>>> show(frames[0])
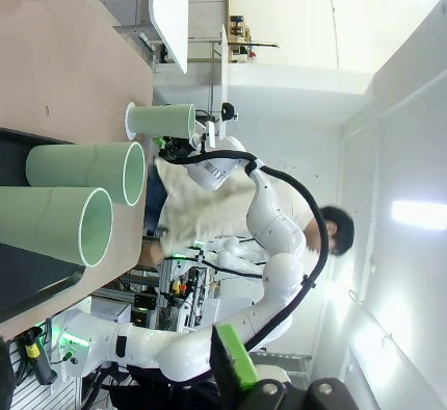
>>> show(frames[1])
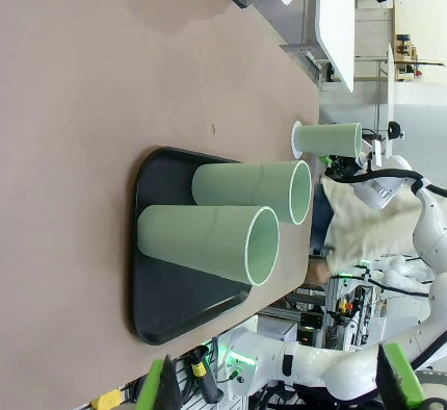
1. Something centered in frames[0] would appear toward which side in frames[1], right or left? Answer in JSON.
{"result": "right"}
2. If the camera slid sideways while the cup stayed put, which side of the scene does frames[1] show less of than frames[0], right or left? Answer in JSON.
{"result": "right"}
